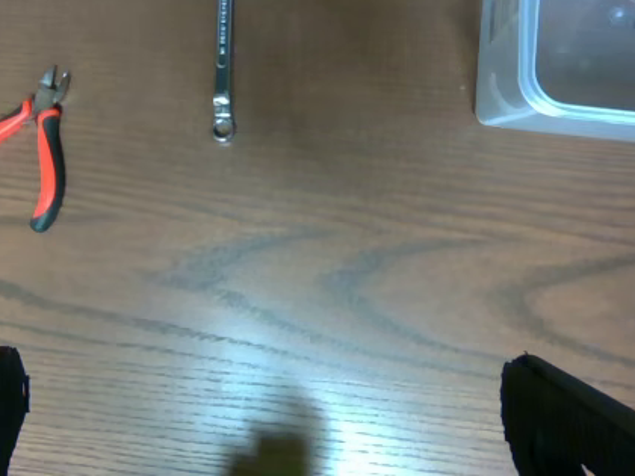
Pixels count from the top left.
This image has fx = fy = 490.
Operator: What's the distance from the claw tips to the silver wrench at pixel column 223, row 129? Give it in centimetres.
Robot: I'd put it at 24.8 centimetres.
Operator: Left or right: which way must the jaws travel to line up with the pliers?
Robot: Left, judging by the image.
Operator: Please estimate how far the pliers lies ahead of the gripper tips along its pointing axis. Give it in centimetres.
Robot: The pliers: 25.7 centimetres.
